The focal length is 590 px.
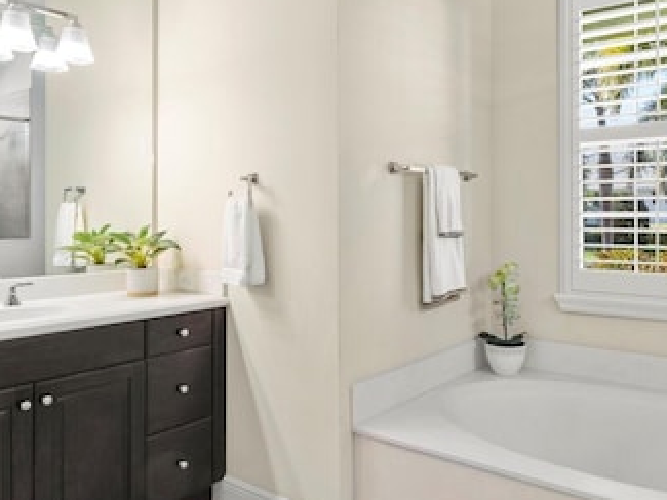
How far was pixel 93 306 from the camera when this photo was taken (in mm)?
2403

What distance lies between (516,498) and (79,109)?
2243mm

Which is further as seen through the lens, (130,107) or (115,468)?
(130,107)

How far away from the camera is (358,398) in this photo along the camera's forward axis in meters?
2.17

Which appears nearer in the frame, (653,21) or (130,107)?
(653,21)

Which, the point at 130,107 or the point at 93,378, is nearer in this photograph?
the point at 93,378

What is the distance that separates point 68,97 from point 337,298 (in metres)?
1.45

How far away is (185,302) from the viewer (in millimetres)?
2432

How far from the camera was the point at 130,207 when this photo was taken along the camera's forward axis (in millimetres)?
2763

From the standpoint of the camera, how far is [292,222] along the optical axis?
2.21 meters

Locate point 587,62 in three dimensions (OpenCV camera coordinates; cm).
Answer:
(112, -83, 243)

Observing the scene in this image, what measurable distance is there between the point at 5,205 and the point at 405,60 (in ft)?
5.34

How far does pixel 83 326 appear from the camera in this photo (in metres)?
2.13

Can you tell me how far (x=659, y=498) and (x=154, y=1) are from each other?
276 cm

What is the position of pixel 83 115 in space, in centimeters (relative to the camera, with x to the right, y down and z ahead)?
(-102, -57, 263)

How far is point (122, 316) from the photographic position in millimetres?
2200

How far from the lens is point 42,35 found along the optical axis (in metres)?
2.53

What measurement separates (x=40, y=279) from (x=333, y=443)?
4.43 ft

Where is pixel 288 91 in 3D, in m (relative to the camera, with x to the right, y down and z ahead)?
(-0.15, -0.59, 2.20)

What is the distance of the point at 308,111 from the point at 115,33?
1.11 meters

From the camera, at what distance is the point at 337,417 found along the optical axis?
2.12 m
